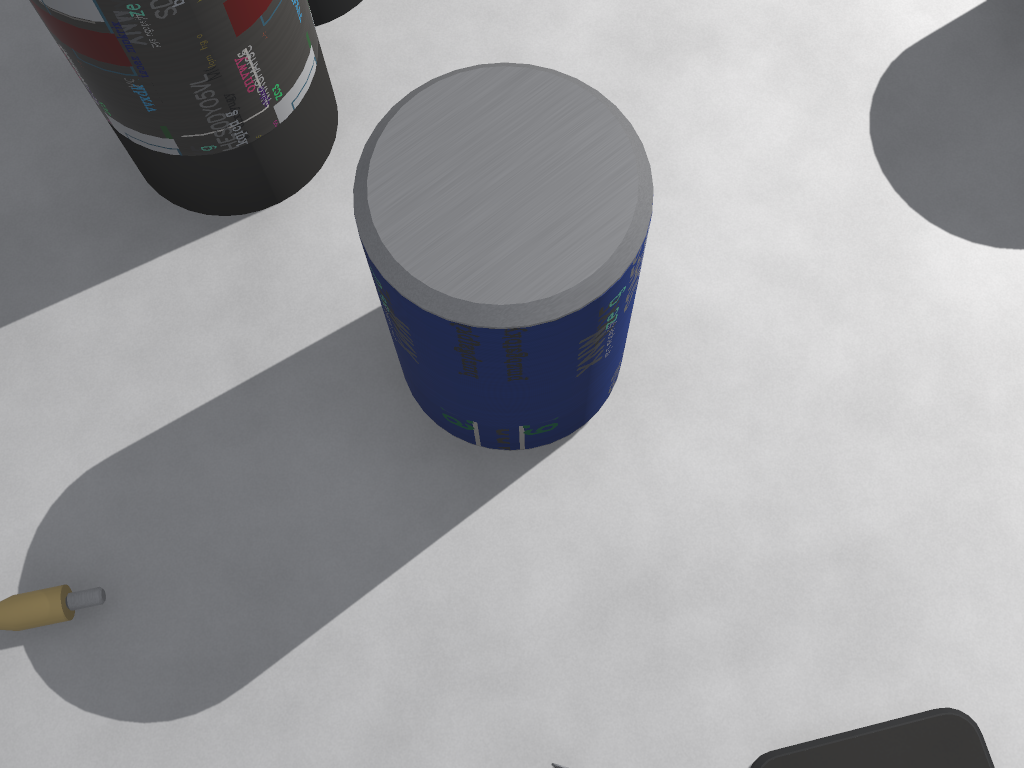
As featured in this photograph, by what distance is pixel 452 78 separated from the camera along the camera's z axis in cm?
27.8

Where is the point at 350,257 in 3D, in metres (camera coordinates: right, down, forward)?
(-0.056, -0.044, 0.384)

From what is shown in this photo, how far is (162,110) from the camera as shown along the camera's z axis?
1.082 feet

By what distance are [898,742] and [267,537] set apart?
200mm

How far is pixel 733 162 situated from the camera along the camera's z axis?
1.294 ft

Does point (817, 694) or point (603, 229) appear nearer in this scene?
point (603, 229)

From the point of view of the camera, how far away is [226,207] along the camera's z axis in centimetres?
38.5

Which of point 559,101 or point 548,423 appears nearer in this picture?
point 559,101

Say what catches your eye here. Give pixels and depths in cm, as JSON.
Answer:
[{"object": "can", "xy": [506, 247], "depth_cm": 26.2}]

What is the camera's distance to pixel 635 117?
15.81 inches

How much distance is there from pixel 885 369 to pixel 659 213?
0.093 m

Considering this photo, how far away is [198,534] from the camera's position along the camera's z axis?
1.155ft

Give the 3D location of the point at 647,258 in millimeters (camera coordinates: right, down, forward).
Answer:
(47, -43, 382)

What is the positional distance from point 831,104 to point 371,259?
21.5 cm

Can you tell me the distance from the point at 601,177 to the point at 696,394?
0.117 metres

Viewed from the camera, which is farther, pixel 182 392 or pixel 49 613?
pixel 182 392

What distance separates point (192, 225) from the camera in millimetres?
390

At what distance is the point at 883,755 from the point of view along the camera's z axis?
31.8cm
